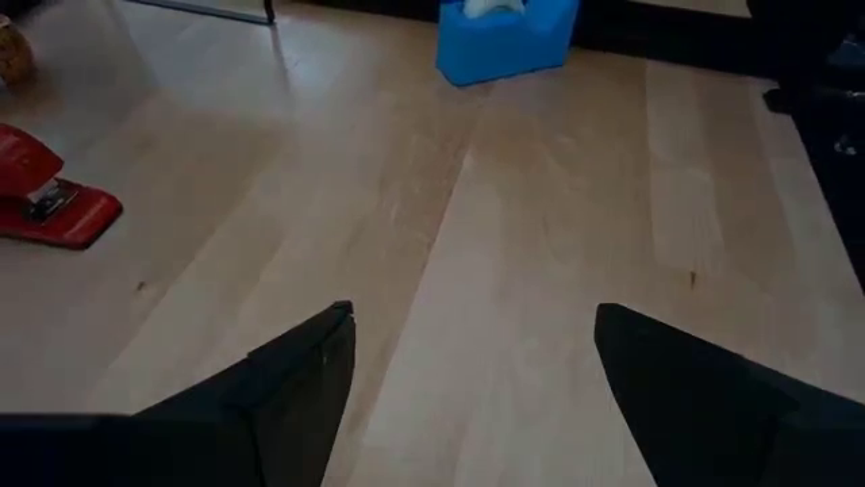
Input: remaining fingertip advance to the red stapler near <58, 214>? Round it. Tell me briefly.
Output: About 6 in along the axis.
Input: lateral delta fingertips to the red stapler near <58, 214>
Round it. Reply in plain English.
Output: 9 in to the left to line up with the red stapler near <58, 214>.
